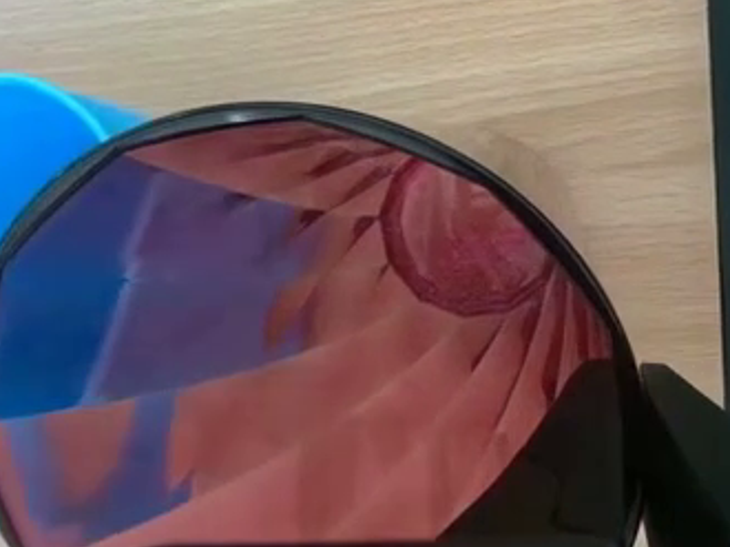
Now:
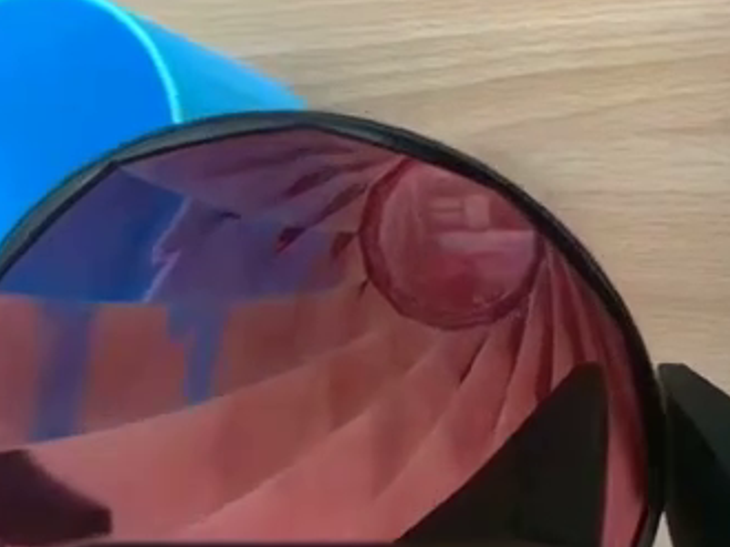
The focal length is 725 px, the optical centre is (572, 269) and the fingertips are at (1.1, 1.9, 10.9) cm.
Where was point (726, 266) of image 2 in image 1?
[689, 296]
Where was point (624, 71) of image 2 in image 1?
[575, 111]
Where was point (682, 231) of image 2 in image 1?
[644, 263]
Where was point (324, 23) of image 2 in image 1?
[284, 83]
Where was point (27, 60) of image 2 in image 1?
out of view
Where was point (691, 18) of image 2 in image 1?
[635, 56]
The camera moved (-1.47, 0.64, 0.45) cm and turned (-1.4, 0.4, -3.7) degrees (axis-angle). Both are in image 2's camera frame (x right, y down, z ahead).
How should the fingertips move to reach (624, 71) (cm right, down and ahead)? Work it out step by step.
In image 1: (575, 111)
Lens distortion: small
Without the rotation = (575, 111) rotated by (1.4, -0.4, 3.7) degrees = (581, 93)
Shift in x = 581 - 624 = -43 px
Pixels from centre = 581 - 572 = 9 px
Depth = (focal length * move right - pixels from centre * move ahead) / shift = (725 * (-1.47) - 9 * 0.45) / (-43) = (-1065.75 - 4.05) / (-43) = -1069.8 / (-43) = 24.9 cm
Right of the camera = (x - centre x) * depth / focal length = (624 - 572) * 24.9 / 725 = 1.8 cm
Down from the camera = (y - centre y) * depth / focal length = (71 - 269) * 24.9 / 725 = -6.8 cm
Offset = (right, down, depth) - fingertips = (1.8, -6.8, 24.9) - (1.1, 1.9, 10.9) = (0.7, -8.7, 14.0) cm
Between the fingers? no
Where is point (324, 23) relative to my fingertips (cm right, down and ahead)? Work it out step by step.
In image 1: (284, 83)
Lens distortion: small
Without the rotation = (284, 83) rotated by (1.4, -0.4, 3.7) degrees = (289, 45)
Shift in x = 289 - 324 = -35 px
Pixels from centre = 289 - 572 = -283 px
Depth = (focal length * move right - pixels from centre * move ahead) / shift = (725 * (-1.47) - (-283) * 0.45) / (-35) = (-1065.75 - (-127.35)) / (-35) = -938.4 / (-35) = 26.8 cm
Right of the camera = (x - centre x) * depth / focal length = (324 - 572) * 26.8 / 725 = -9.2 cm
Down from the camera = (y - centre y) * depth / focal length = (23 - 269) * 26.8 / 725 = -9.1 cm
Offset = (right, down, depth) - fingertips = (-9.2, -9.1, 26.8) - (1.1, 1.9, 10.9) = (-10.3, -11.0, 15.9) cm
Between the fingers? no
